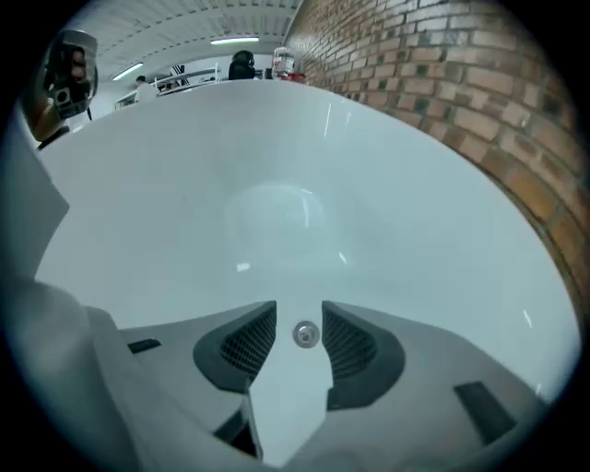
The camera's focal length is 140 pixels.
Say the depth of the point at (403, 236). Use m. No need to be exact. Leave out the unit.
0.30
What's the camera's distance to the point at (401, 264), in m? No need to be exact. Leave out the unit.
0.30
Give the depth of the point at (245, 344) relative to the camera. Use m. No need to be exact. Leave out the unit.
0.07
